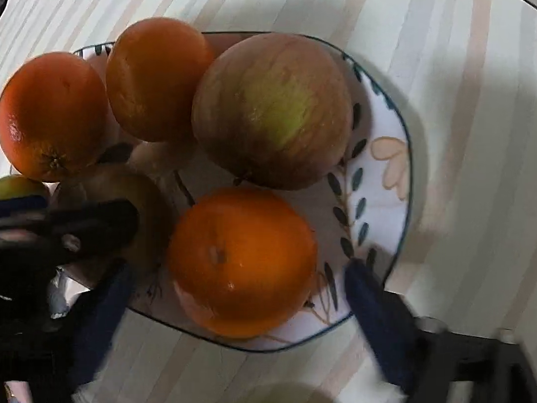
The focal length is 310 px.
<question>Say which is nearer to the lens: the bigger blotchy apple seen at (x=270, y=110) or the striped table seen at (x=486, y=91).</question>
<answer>bigger blotchy apple</answer>
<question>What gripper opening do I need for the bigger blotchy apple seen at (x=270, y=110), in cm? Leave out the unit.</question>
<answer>5.9</answer>
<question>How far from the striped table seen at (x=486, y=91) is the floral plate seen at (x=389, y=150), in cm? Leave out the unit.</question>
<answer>8.7</answer>
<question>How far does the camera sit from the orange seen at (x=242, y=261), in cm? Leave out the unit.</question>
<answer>10.2</answer>
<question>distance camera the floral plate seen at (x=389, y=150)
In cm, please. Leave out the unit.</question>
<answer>12.1</answer>
